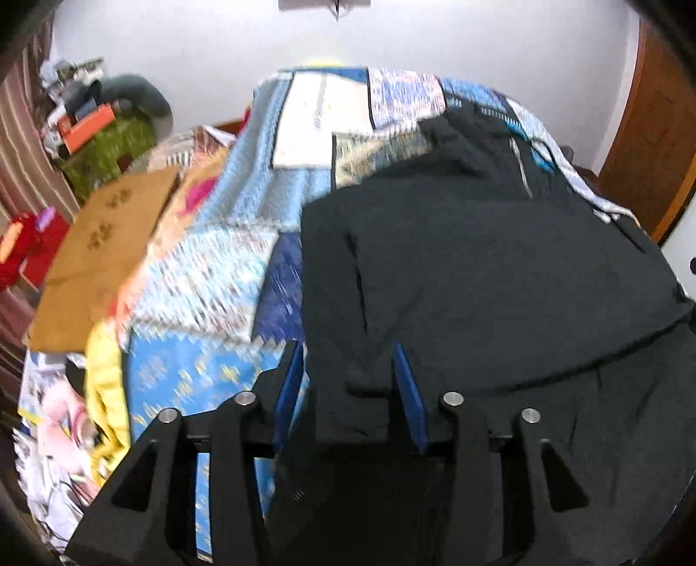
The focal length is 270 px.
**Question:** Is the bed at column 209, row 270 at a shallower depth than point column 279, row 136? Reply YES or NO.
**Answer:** YES

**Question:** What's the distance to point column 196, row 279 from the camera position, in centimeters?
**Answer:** Approx. 20.7 cm

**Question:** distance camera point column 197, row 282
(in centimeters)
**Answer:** Approx. 20.5 cm

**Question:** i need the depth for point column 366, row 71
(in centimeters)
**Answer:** Approx. 51.8 cm

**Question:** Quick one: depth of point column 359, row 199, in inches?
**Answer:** Approx. 9.6 in

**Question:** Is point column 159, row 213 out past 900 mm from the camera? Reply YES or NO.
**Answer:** NO

